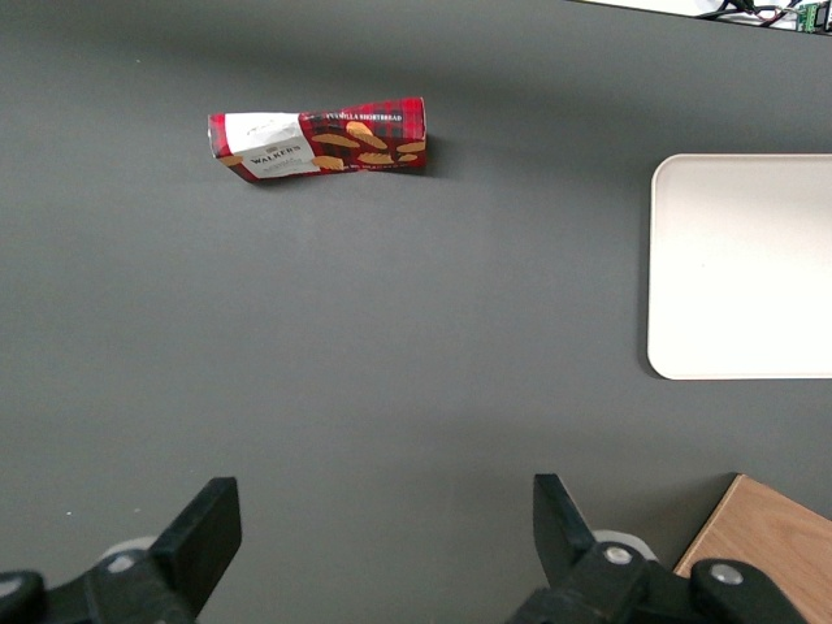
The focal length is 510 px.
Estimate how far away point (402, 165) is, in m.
0.579
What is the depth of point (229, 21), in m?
0.580
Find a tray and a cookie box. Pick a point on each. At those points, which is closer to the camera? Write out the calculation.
Tray: at (741, 268), depth ~ 60.0 cm
Cookie box: at (319, 139), depth ~ 51.3 cm
Depths: 51.3 < 60.0
Closer to the camera: cookie box
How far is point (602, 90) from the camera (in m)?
0.587
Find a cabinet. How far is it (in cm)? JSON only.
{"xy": [766, 541], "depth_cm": 53.0}
